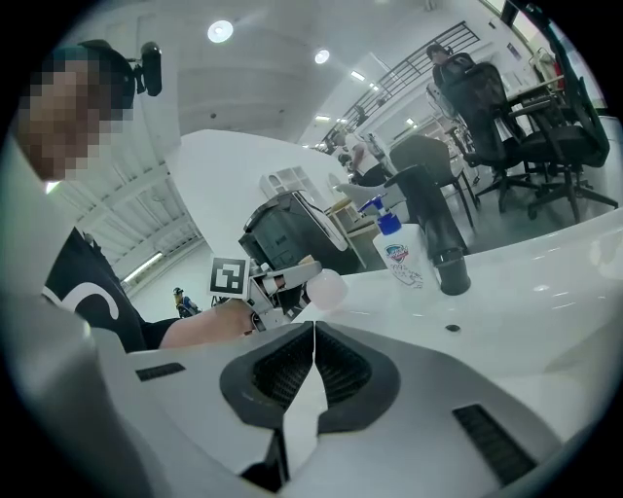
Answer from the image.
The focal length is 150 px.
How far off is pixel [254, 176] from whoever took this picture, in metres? 2.38 meters
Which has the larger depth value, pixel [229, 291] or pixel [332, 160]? pixel [332, 160]
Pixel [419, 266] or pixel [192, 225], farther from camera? pixel [192, 225]
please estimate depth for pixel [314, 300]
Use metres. 0.29 meters
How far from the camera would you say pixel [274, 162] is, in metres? 2.74 meters
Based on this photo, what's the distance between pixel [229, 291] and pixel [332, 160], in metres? 4.52 meters
